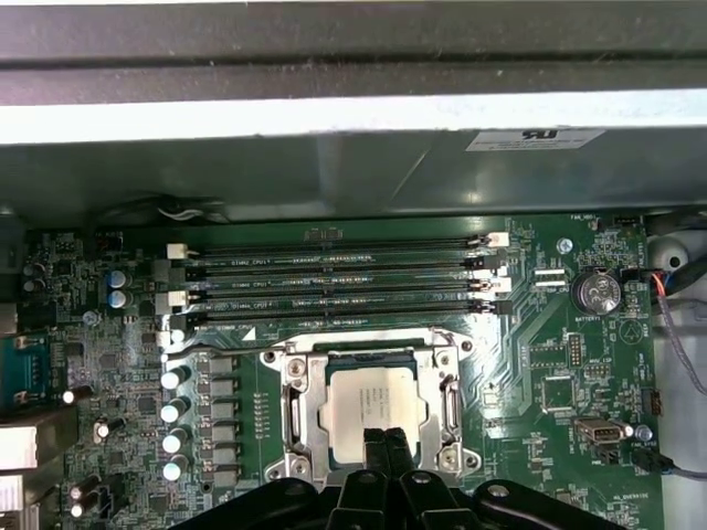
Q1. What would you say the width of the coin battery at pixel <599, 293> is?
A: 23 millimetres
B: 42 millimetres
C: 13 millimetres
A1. A: 23 millimetres

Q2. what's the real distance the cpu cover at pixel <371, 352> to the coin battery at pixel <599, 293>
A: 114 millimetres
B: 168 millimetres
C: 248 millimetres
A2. A: 114 millimetres

